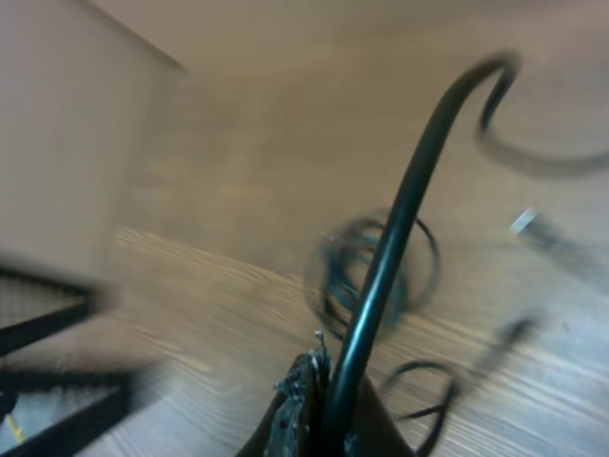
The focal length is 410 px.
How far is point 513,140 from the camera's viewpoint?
1.377 ft

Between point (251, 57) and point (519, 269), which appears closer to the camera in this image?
point (519, 269)

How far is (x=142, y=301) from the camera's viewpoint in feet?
2.615

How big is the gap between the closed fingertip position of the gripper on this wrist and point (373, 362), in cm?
38.6

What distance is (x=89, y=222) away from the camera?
0.923 m

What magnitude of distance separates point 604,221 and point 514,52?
0.220 meters

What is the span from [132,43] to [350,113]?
0.610 metres

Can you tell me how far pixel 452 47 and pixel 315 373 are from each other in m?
0.527

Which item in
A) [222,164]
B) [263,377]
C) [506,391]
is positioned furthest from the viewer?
[222,164]

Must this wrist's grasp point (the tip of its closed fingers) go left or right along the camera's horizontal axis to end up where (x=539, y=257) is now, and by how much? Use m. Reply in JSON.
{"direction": "right", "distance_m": 0.216}

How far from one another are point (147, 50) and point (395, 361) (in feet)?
2.872

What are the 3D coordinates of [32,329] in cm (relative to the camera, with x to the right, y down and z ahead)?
(-14.2, 5.3, 22.6)

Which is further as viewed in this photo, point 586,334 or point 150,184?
point 150,184

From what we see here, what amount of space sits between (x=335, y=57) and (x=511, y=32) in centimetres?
26.8

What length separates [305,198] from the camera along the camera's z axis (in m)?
0.595

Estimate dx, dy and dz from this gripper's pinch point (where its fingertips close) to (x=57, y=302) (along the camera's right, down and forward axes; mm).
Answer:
(-141, 6, 139)

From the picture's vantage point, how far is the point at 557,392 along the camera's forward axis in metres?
0.335

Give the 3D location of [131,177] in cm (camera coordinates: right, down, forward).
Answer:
(-39.2, -11.7, 96.9)

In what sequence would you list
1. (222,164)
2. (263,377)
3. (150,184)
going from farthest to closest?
(150,184), (222,164), (263,377)

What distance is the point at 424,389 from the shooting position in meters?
0.411

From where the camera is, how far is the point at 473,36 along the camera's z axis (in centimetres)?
48.6

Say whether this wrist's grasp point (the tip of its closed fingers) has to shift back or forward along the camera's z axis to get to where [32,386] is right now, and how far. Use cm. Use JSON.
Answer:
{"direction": "forward", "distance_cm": 4.8}

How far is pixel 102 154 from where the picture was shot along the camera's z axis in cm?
92.2

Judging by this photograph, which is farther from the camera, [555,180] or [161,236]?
[161,236]

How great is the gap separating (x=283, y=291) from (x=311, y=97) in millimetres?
306

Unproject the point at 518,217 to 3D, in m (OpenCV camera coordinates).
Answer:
(0.214, -0.011, 0.395)

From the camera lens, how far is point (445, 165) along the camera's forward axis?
1.521 ft
